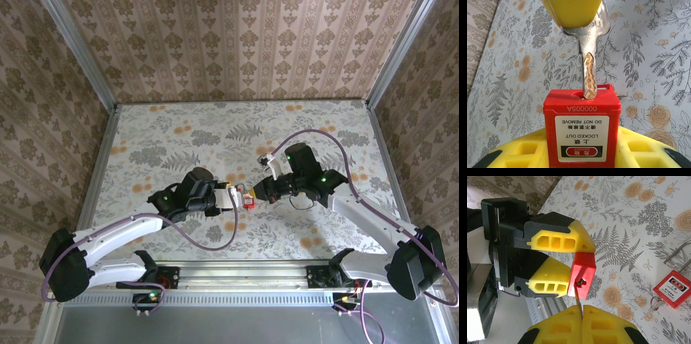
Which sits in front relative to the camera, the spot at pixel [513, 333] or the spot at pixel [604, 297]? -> spot at pixel [604, 297]
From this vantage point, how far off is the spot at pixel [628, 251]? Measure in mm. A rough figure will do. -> 287
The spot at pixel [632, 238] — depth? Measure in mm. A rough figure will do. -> 288
